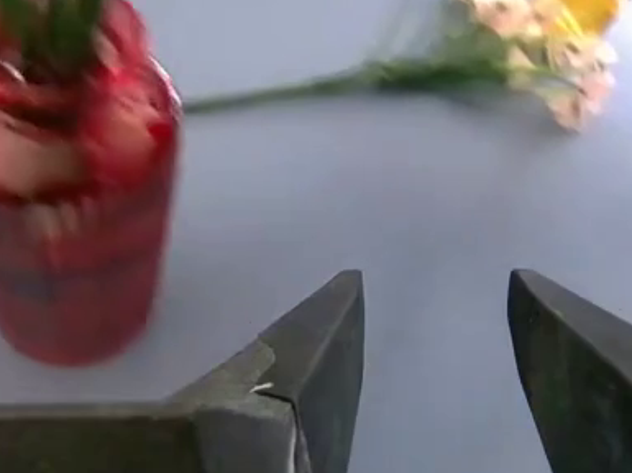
Input: Report the horizontal and vertical correction that brings the gripper in line with the vase located at [38, 184]. Report lengths in mm.
Output: left 82mm, up 22mm
Input: What depth would a depth sensor at the camera report for the vase located at [38, 184]? Report lengths in mm.
Output: ~109mm
